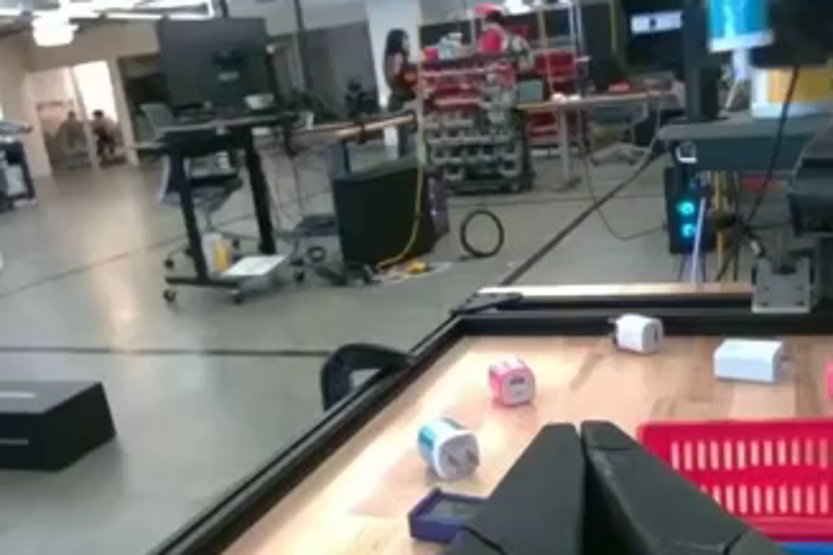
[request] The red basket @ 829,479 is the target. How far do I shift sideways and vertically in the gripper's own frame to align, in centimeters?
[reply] right by 16.3, down by 18.0
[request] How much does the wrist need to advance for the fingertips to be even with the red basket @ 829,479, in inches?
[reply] 11.3
